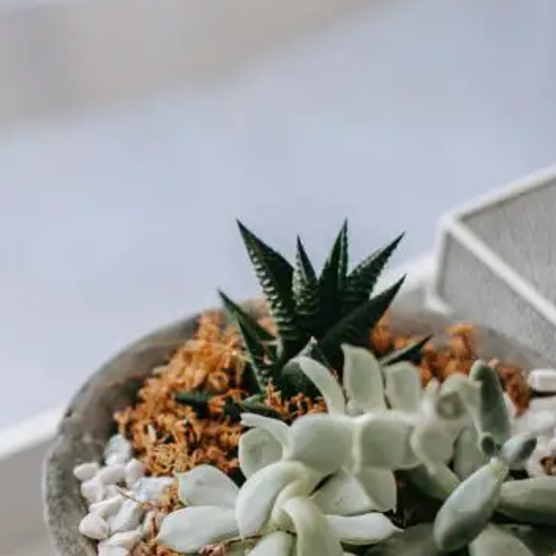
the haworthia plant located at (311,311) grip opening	60 mm.
